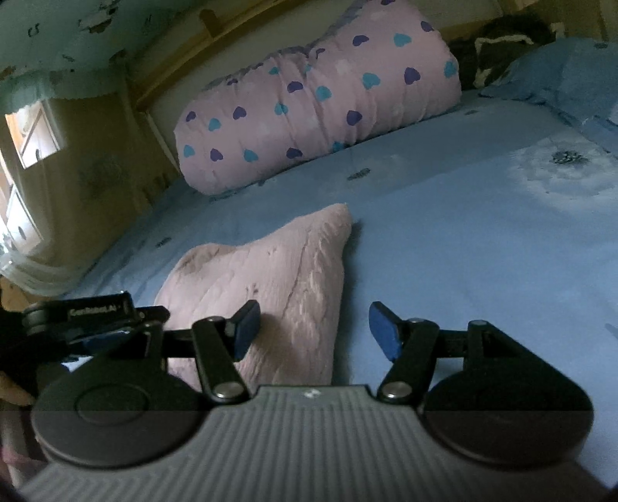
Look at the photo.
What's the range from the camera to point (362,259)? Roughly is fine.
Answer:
~28 centimeters
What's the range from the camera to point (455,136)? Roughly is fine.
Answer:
~49 centimeters
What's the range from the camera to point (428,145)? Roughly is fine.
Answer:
~51 centimeters
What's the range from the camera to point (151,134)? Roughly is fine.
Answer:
~137 centimeters
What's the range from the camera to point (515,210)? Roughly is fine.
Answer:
~22 centimeters
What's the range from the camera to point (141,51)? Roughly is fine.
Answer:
~105 centimeters
